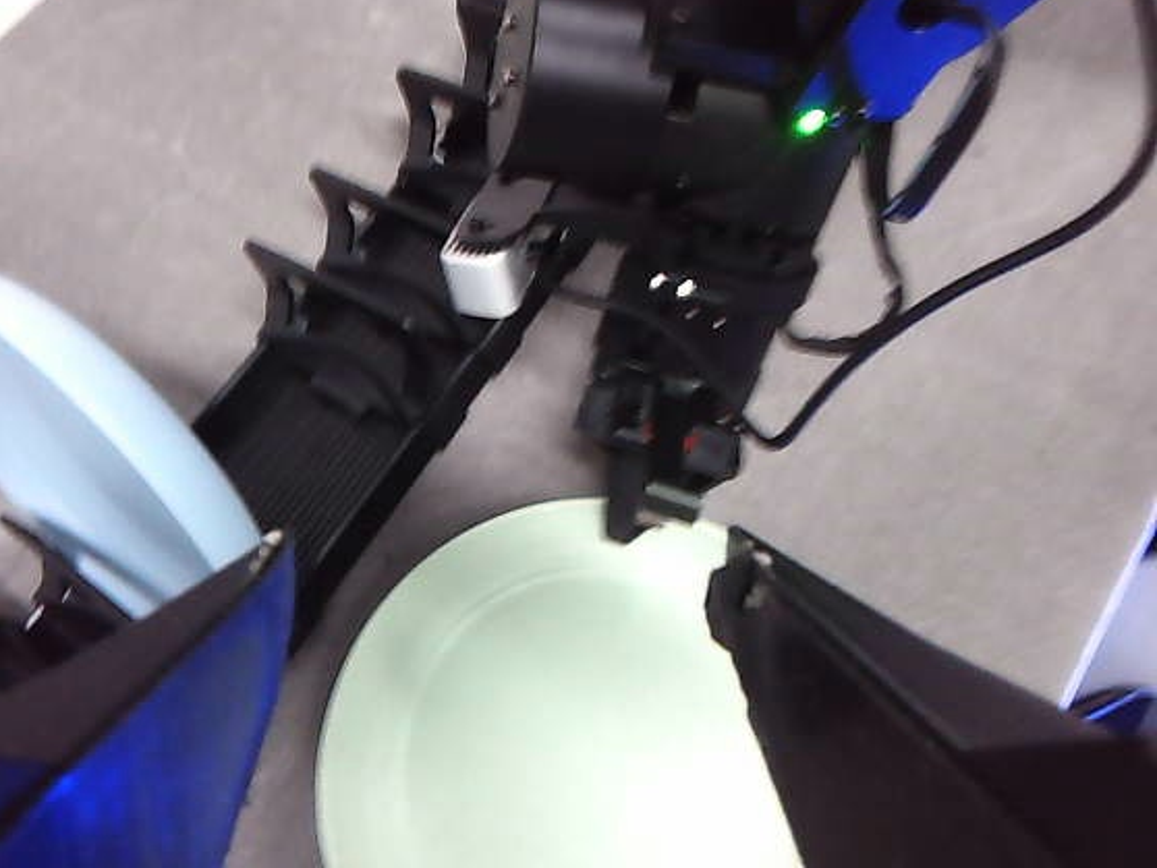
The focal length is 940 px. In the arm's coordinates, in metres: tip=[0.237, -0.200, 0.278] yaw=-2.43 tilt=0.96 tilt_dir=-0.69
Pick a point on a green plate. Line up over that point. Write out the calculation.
Green plate: pixel (538, 724)
Where the gripper would land: (694, 832)
Gap right in the image ≈ -0.058 m
Gap up in the image ≈ 0.042 m
Image right, in the arm's axes = (cos(yaw), sin(yaw)) = (cos(-2.43), sin(-2.43)) = (-0.757, -0.653)
Image up, in the arm's axes = (-sin(yaw), cos(yaw)) = (0.653, -0.757)
Move = gap right × image right + gap up × image up = -0.058 × (-0.757, -0.653) + 0.042 × (0.653, -0.757) = (0.071, 0.006) m
Target = tip + move = (0.237, -0.200) + (0.071, 0.006) = (0.308, -0.194) m
Distance to move = √(0.071² + 0.006²) = 0.071 m
Already lined up (within 0.02 m)? 0.071 ≥ 0.02, so no
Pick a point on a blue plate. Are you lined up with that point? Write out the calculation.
Blue plate: pixel (59, 436)
Where the gripper would land: (694, 832)
Gap right in the image ≈ -0.249 m
Gap up in the image ≈ 0.157 m
Image right, in the arm's axes = (cos(yaw), sin(yaw)) = (cos(-2.43), sin(-2.43)) = (-0.757, -0.653)
Image up, in the arm's axes = (-sin(yaw), cos(yaw)) = (0.653, -0.757)
Move = gap right × image right + gap up × image up = -0.249 × (-0.757, -0.653) + 0.157 × (0.653, -0.757) = (0.291, 0.044) m
Target = tip + move = (0.237, -0.200) + (0.291, 0.044) = (0.528, -0.156) m
Distance to move = √(0.291² + 0.044²) = 0.294 m
Lined up (within 0.02 m)? 0.294 ≥ 0.02, so no
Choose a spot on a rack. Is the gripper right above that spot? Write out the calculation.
Rack: pixel (349, 394)
Where the gripper would land: (694, 832)
Gap right in the image ≈ -0.145 m
Gap up in the image ≈ 0.200 m
Image right, in the arm's axes = (cos(yaw), sin(yaw)) = (cos(-2.43), sin(-2.43)) = (-0.757, -0.653)
Image up, in the arm's axes = (-sin(yaw), cos(yaw)) = (0.653, -0.757)
Move = gap right × image right + gap up × image up = -0.145 × (-0.757, -0.653) + 0.200 × (0.653, -0.757) = (0.240, -0.057) m
Target = tip + move = (0.237, -0.200) + (0.240, -0.057) = (0.477, -0.257) m
Distance to move = √(0.240² + (-0.057)²) = 0.247 m
Lined up (within 0.02 m)? 0.247 ≥ 0.02, so no
